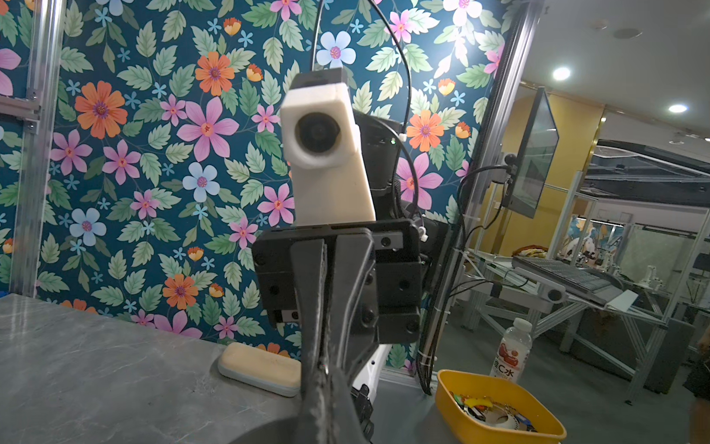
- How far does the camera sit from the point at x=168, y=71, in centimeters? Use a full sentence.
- The point at x=168, y=71 lies at roughly 62.5 cm from the camera.
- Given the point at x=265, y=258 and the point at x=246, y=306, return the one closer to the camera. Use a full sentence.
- For the point at x=265, y=258 versus the point at x=246, y=306, closer to the camera is the point at x=265, y=258.
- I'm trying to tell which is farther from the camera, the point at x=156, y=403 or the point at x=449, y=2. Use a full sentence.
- Of the point at x=156, y=403 and the point at x=449, y=2, the one farther from the camera is the point at x=449, y=2.
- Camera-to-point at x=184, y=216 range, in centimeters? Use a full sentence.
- Along the camera's viewing axis, the point at x=184, y=216 is 67.7 cm out.
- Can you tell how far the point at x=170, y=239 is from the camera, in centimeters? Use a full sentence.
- From where the picture was taken, the point at x=170, y=239 is about 68.1 cm away.
